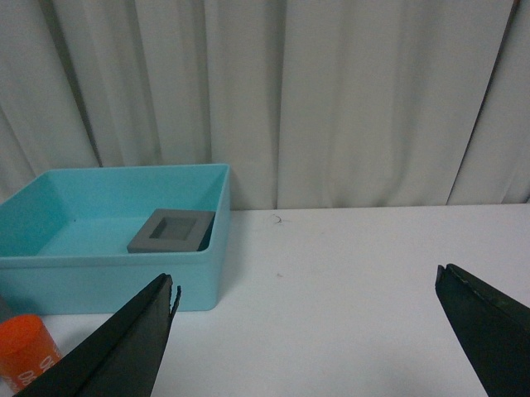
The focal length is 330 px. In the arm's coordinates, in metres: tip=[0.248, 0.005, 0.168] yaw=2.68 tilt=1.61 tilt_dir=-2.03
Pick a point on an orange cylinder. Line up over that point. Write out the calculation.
Orange cylinder: at (28, 349)
Where the gripper would land: below the picture
Error right in the picture: about -0.227 m
Error up in the picture: about 0.119 m
Picture right, in the arm's axes = (cos(yaw), sin(yaw)) = (cos(2.68), sin(2.68)) = (-0.895, 0.445)
Picture up, in the arm's axes = (-sin(yaw), cos(yaw)) = (-0.445, -0.895)
Move = error right * picture right + error up * picture up = -0.227 * (-0.895, 0.445) + 0.119 * (-0.445, -0.895) = (0.150, -0.208) m
Target = tip + move = (0.248, 0.005) + (0.150, -0.208) = (0.398, -0.203) m
Distance to move = sqrt(0.150^2 + (-0.208)^2) = 0.256 m
Lined up before the move (within 0.02 m)? 0.256 >= 0.02, so no
